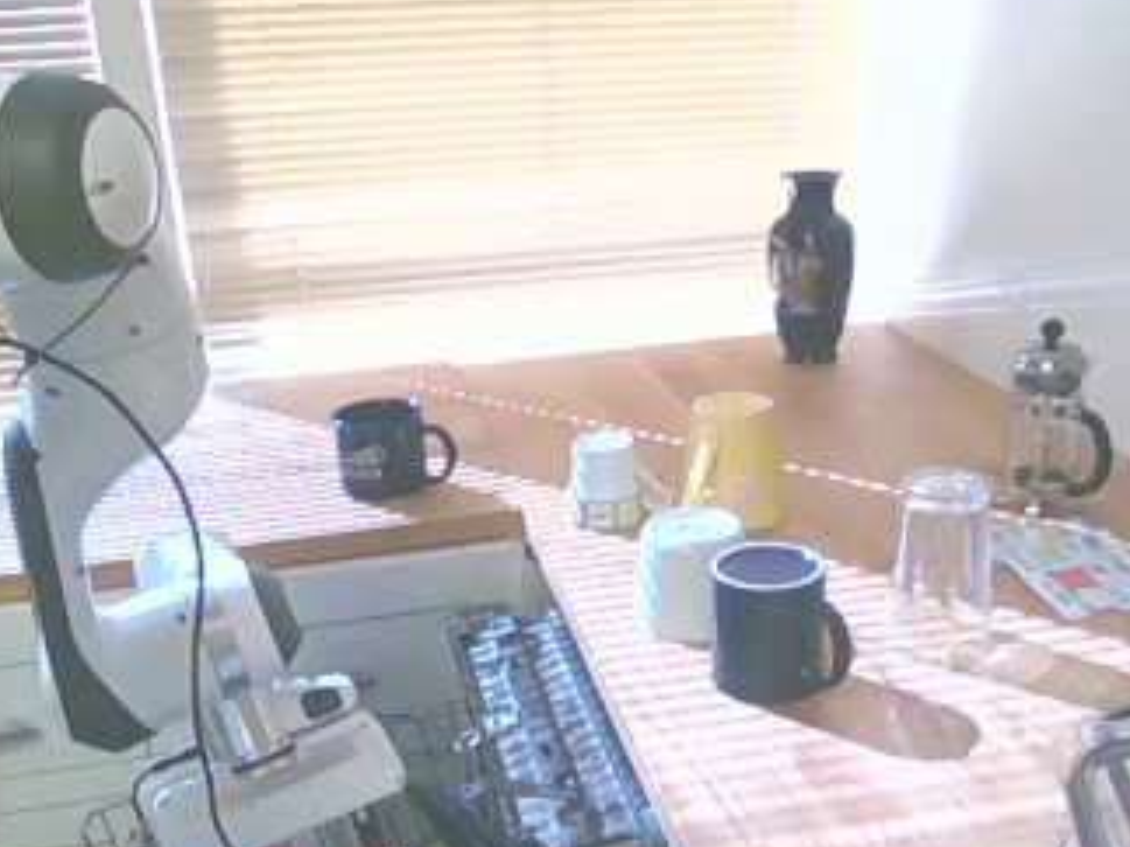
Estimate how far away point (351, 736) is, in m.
1.107
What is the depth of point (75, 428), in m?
0.840
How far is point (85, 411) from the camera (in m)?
0.833
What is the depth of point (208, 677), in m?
0.971
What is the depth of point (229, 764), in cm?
108.7
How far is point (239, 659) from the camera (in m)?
0.976
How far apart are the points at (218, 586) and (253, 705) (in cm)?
12.6
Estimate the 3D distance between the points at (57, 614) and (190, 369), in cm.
19.4
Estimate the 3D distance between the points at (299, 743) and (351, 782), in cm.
5.3
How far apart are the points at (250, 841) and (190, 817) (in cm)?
5.0
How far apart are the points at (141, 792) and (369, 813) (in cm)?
17.9
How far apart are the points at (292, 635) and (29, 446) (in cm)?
23.5
